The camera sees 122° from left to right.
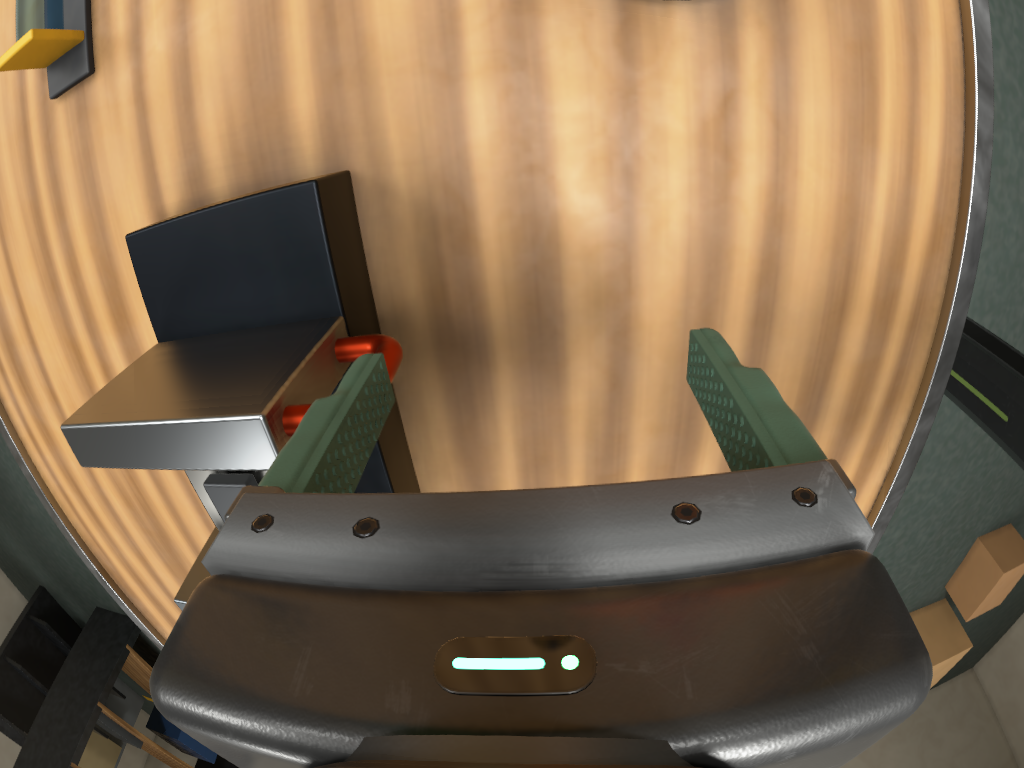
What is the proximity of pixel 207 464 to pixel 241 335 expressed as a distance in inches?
3.32

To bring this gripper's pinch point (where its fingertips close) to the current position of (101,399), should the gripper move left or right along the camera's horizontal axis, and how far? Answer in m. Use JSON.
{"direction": "left", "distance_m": 0.206}

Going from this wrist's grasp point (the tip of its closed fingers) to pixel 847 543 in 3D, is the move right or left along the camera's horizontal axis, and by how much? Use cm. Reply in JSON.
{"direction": "right", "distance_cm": 4.2}

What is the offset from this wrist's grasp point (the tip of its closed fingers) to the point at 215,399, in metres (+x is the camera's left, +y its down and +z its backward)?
(0.122, 0.012, 0.004)

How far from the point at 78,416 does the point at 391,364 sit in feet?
0.519

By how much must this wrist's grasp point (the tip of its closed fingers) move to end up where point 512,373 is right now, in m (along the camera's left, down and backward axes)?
(0.008, 0.000, -0.133)

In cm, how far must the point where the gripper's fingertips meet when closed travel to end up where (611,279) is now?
12.5

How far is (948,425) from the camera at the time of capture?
1.331 metres

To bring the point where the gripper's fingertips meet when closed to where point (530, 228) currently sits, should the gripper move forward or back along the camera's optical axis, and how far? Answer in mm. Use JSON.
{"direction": "forward", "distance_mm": 88}

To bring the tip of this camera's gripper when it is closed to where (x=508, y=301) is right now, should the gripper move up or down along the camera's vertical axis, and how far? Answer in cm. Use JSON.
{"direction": "up", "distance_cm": 4.1}

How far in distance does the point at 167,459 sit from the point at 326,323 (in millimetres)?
97

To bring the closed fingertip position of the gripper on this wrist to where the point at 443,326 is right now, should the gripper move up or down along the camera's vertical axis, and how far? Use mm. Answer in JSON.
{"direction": "up", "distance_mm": 28}

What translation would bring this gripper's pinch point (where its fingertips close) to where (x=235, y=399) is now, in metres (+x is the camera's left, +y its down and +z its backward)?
(0.111, 0.012, 0.006)

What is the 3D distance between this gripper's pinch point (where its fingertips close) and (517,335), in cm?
12.2

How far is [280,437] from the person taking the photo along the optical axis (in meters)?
0.157

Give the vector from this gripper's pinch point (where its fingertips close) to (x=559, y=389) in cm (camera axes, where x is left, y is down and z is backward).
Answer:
(-2.1, 1.0, -13.8)

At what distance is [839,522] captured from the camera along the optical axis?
6.0 centimetres

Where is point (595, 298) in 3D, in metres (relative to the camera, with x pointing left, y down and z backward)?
(-0.048, -0.049, -0.271)

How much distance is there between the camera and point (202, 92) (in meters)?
0.206

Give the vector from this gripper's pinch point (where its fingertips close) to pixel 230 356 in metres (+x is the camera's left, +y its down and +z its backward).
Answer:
(0.138, -0.006, -0.032)
